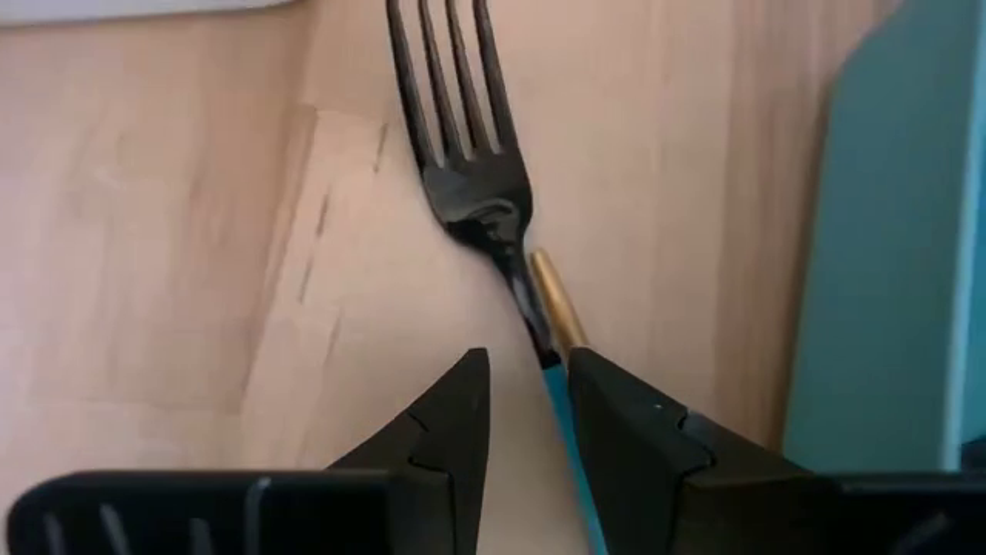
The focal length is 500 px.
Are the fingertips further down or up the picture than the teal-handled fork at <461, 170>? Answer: down
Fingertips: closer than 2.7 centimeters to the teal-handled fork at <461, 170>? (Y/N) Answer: N
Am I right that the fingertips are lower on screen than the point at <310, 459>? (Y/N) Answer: N
